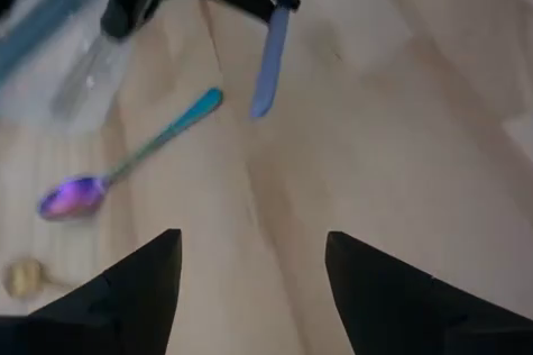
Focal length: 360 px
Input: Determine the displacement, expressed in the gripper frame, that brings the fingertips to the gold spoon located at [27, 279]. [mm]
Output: left: 200 mm; down: 142 mm; forward: 194 mm
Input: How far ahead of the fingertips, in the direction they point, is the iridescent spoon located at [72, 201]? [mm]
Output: 205 mm
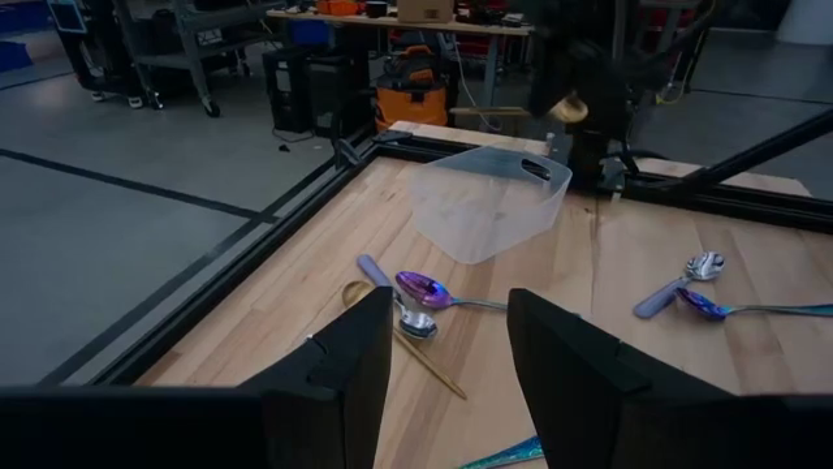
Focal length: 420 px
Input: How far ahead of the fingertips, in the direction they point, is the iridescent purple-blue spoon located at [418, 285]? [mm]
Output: 312 mm
